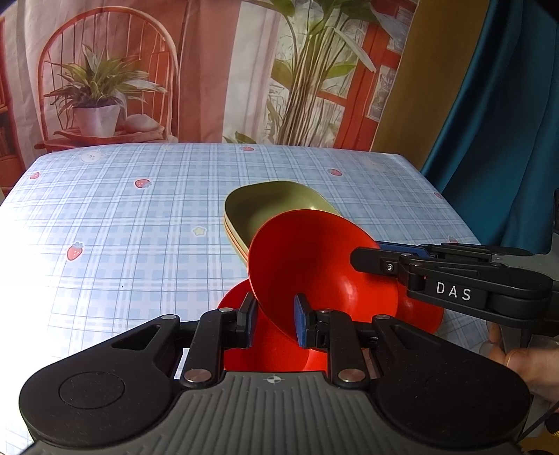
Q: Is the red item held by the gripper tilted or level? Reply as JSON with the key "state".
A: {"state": "tilted"}
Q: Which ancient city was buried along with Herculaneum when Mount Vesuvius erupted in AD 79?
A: Pompeii
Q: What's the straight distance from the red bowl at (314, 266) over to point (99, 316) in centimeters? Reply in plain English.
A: About 20.6 cm apart.
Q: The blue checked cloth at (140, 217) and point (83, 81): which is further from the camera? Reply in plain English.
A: Point (83, 81), I'd say.
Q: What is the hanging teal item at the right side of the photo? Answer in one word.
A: Curtain
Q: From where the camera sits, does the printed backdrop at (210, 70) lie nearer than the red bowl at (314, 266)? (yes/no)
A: No
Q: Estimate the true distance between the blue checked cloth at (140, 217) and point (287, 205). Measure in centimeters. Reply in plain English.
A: Straight line: 19.1 cm.
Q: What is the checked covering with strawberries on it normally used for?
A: It is normally used to cover and protect a table.
